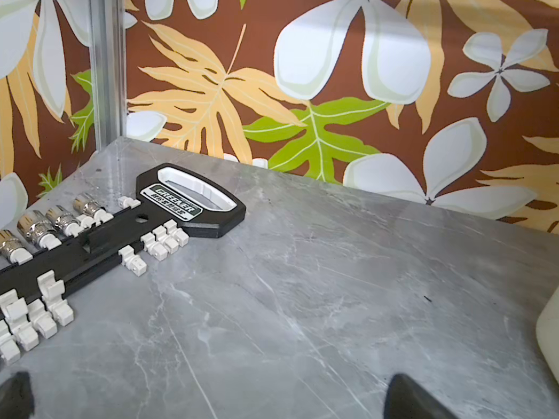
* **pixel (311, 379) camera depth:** 0.263 metres
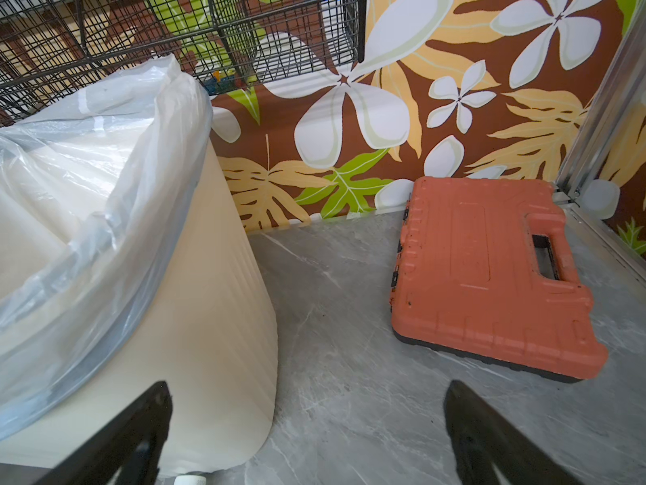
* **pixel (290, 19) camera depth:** 0.344 metres
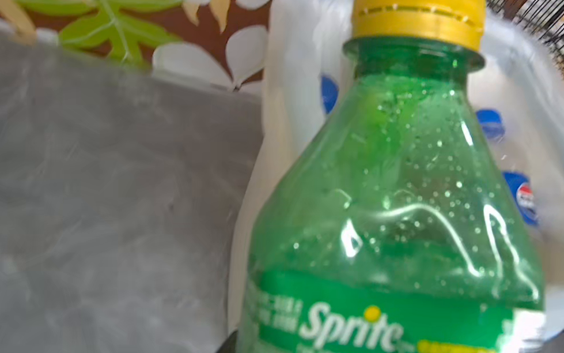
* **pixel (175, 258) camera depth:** 0.449 metres
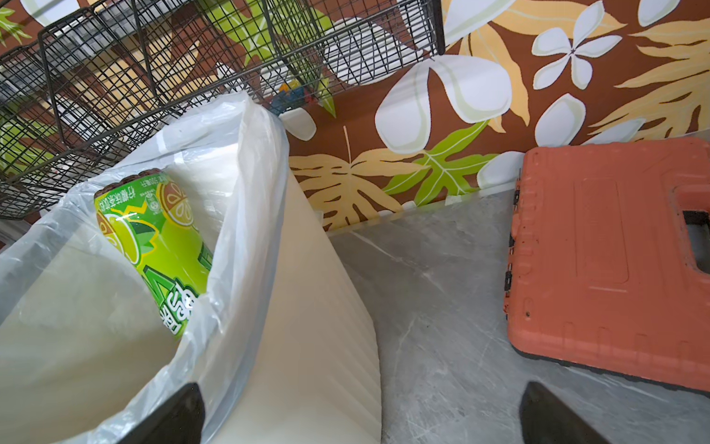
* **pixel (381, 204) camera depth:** 0.564 metres
